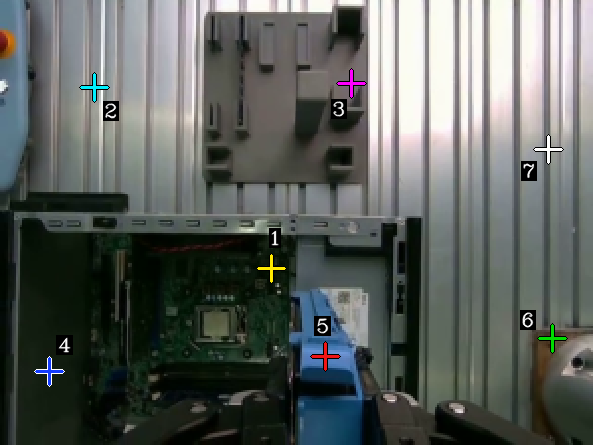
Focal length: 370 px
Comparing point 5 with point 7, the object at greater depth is point 7.
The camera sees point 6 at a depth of 46.1 cm.
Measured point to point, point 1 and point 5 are 33.2 cm apart.
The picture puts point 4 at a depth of 35.5 cm.
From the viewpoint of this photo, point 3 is 46.4 cm away.
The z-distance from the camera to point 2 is 46.9 cm.
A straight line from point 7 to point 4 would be 63.1 cm long.
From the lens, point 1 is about 45.2 cm away.
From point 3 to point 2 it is 33.1 cm.
